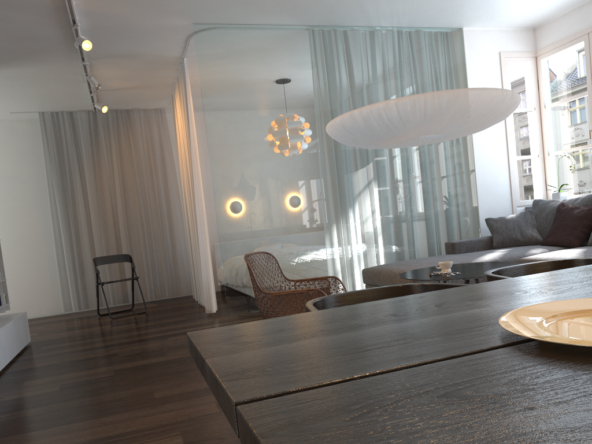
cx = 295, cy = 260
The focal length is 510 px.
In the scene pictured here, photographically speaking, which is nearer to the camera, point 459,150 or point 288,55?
point 288,55

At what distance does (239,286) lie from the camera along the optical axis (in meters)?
4.78

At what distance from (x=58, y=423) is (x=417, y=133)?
2942 mm

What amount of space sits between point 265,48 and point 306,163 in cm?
113

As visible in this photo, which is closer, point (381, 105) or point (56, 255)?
point (381, 105)

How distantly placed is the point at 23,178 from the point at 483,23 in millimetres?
6185

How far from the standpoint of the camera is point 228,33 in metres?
4.68

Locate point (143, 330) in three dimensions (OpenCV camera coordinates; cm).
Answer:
(-156, 72, 523)

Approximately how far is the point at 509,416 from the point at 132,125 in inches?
296

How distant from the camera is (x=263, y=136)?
481cm

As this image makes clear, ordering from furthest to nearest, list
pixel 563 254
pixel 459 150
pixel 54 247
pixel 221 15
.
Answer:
pixel 54 247 > pixel 459 150 > pixel 221 15 > pixel 563 254

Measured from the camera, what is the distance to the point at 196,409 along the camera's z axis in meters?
2.66

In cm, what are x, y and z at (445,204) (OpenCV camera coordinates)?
(160, -60, 546)

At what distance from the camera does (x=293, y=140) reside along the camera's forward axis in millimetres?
4909

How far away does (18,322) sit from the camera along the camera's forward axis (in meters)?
4.80

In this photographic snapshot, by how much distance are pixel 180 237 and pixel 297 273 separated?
10.1ft

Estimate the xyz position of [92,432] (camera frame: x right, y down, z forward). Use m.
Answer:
(-0.99, 0.84, 2.49)

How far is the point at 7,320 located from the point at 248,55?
326 cm

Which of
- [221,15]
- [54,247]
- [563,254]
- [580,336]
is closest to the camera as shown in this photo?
[580,336]

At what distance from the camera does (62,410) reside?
2.89 meters

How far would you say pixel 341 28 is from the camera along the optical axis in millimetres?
5028

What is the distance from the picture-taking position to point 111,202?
283 inches

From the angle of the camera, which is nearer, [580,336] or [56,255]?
[580,336]
